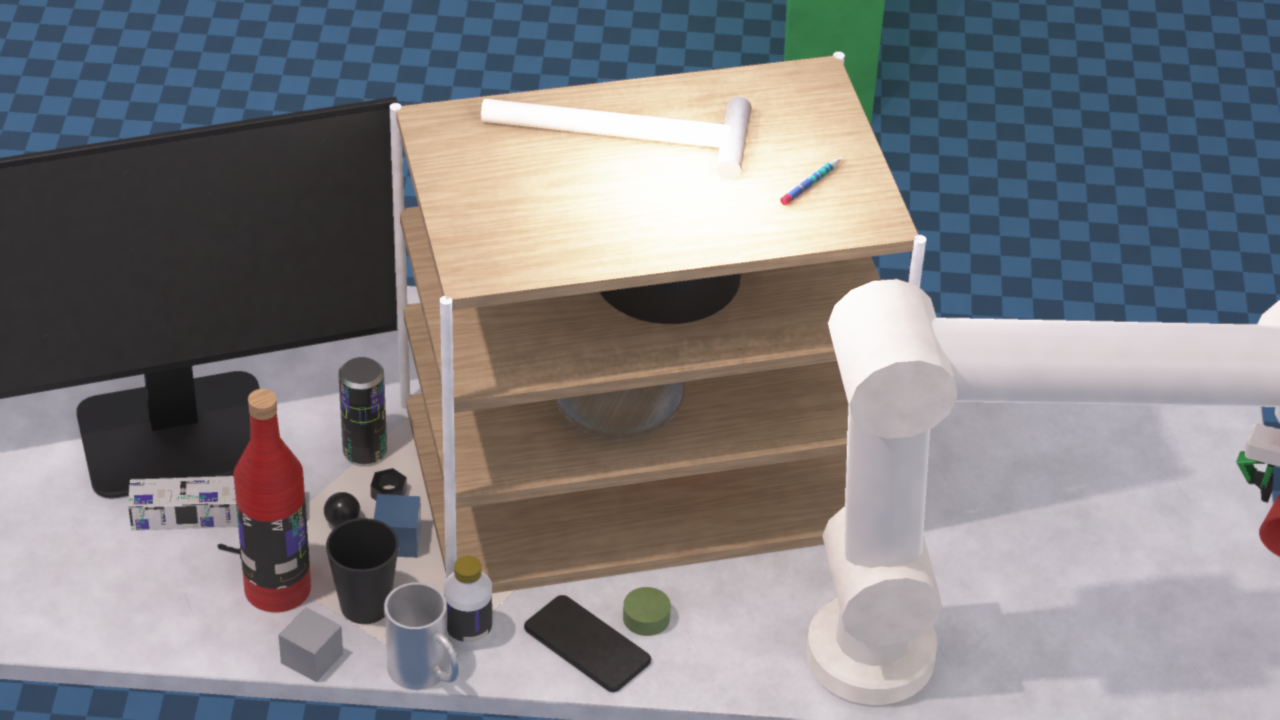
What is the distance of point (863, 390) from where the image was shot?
113.65 inches

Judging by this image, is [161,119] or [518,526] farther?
[161,119]

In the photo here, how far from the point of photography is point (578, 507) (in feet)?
11.15

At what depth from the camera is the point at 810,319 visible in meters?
3.21

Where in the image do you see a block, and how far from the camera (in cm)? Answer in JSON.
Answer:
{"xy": [401, 520], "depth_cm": 332.9}

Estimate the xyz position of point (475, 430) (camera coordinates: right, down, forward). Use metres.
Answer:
(-0.185, 0.079, 3.276)

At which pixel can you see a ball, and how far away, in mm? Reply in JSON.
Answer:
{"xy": [341, 508], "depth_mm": 3355}

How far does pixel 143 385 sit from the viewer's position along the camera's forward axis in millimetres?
3545

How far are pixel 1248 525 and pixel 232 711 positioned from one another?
1.63 m

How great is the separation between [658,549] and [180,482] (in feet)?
1.83

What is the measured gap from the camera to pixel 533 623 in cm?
327.9

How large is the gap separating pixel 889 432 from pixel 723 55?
8.742 ft

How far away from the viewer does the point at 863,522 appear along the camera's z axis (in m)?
3.07

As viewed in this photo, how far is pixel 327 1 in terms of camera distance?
559.9 cm

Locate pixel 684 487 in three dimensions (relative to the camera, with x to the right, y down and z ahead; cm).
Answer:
(5.2, 15.0, 342.8)

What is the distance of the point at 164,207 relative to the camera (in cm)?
323.5

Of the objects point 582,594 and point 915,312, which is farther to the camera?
point 582,594

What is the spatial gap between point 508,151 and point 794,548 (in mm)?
590

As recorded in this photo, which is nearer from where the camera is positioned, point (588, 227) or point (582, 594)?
point (588, 227)
